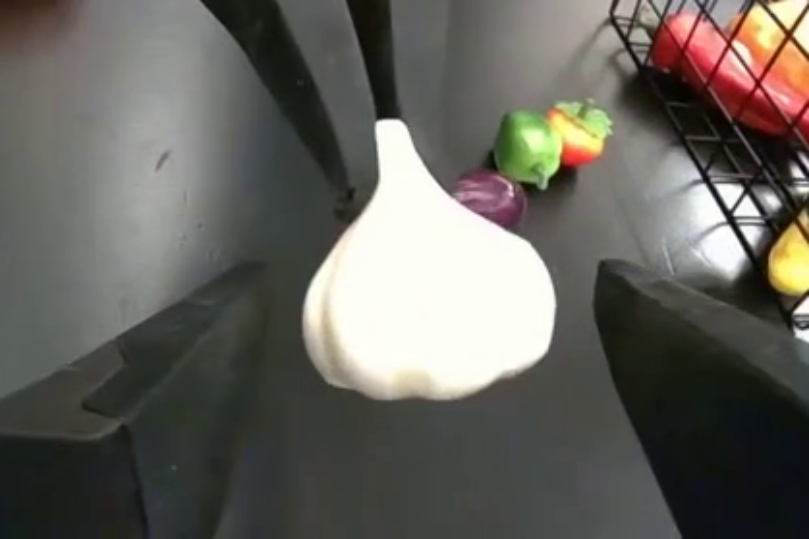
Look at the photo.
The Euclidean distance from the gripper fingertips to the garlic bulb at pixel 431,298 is 1.9 cm.
